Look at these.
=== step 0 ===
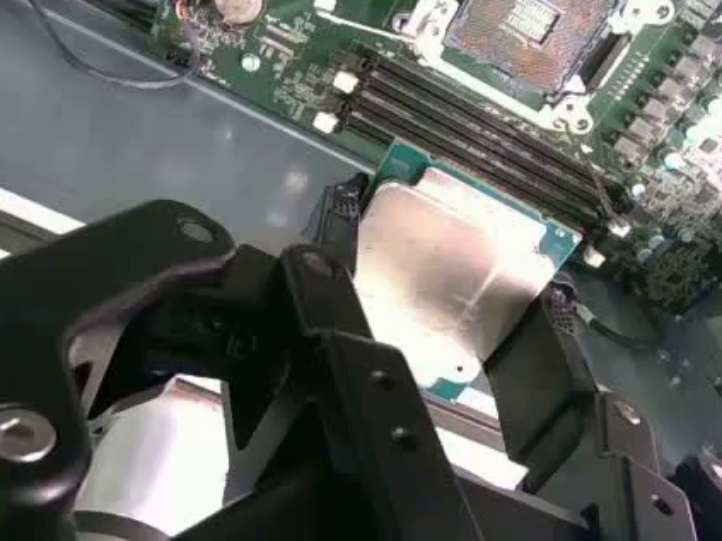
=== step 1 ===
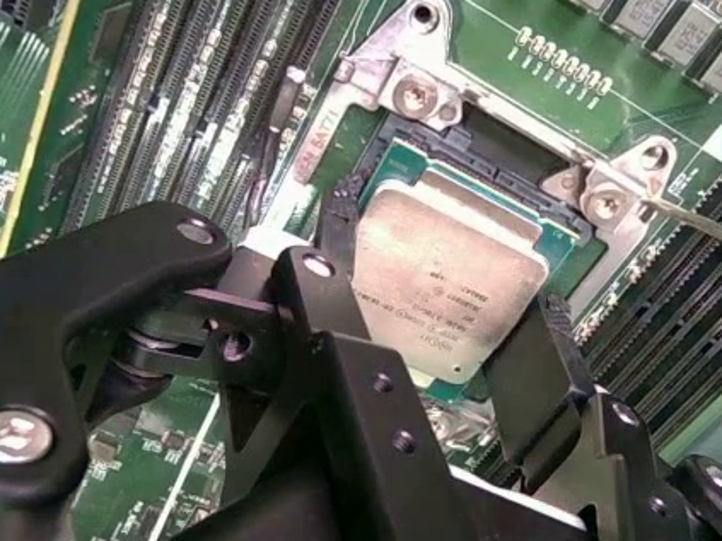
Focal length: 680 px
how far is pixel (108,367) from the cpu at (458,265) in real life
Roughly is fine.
around 7 cm
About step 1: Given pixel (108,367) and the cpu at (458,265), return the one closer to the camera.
pixel (108,367)
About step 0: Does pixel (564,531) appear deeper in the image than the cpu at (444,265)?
no
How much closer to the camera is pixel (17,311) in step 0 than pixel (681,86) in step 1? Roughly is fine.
5 cm
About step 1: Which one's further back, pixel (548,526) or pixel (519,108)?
pixel (519,108)
